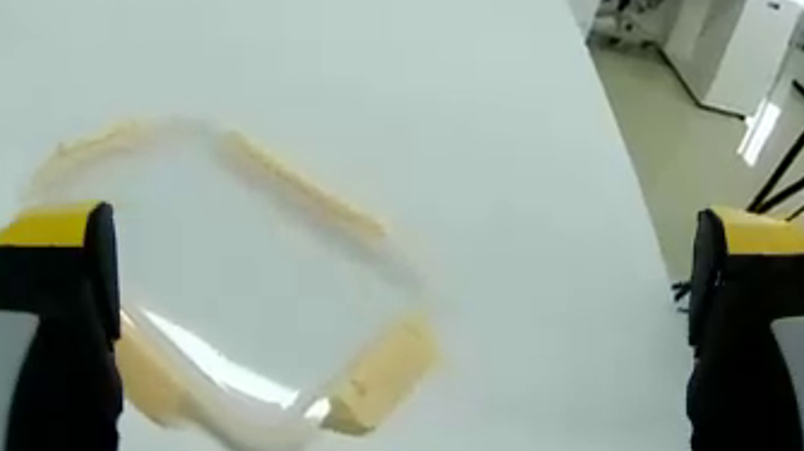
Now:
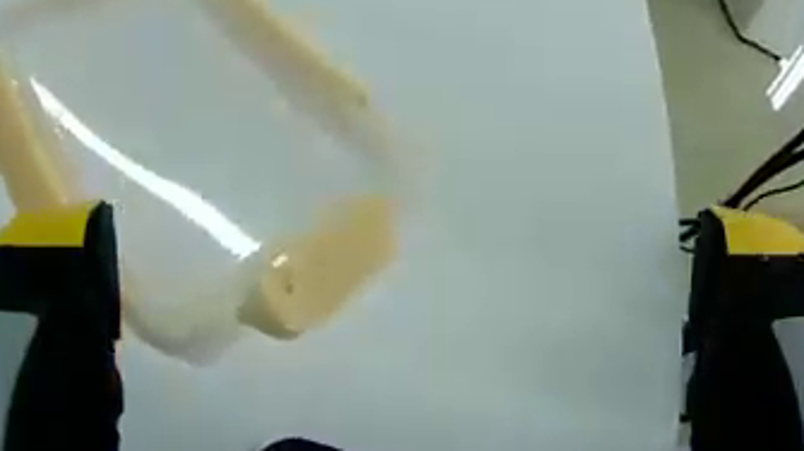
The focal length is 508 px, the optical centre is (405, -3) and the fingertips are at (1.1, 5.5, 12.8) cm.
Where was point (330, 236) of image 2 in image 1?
[382, 349]
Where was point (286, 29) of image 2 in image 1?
[302, 180]
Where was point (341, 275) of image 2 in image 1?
[396, 380]
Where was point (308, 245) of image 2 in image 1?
[367, 359]
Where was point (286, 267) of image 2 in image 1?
[354, 378]
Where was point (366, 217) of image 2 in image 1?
[405, 330]
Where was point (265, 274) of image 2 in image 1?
[340, 387]
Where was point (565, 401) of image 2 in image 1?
[602, 449]
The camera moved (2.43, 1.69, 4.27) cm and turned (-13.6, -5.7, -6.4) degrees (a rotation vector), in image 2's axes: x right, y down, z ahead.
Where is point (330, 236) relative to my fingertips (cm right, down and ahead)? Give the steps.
Match in image 1: (382, 349)
Lens distortion: too large to triangulate
Depth ≈ 18.0 cm
Right of the camera ≈ -2.9 cm
Down from the camera ≈ 9.3 cm
Offset = (right, down, depth) - fingertips = (-2.9, 9.3, 18.0) - (1.1, 5.5, 12.8) = (-4.0, 3.8, 5.2) cm
Between the fingers? no
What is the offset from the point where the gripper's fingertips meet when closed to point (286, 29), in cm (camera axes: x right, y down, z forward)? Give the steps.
Match in image 1: (302, 180)
Lens distortion: too large to triangulate
Depth ≈ 27.9 cm
Right of the camera = (x - centre x) × depth / focal length = (286 - 405) × 27.9 / 508 = -6.5 cm
Down from the camera = (y - centre y) × depth / focal length = (29 - (-3)) × 27.9 / 508 = 1.8 cm
Offset = (right, down, depth) - fingertips = (-6.5, 1.8, 27.9) - (1.1, 5.5, 12.8) = (-7.6, -3.7, 15.1) cm
Between the fingers? no
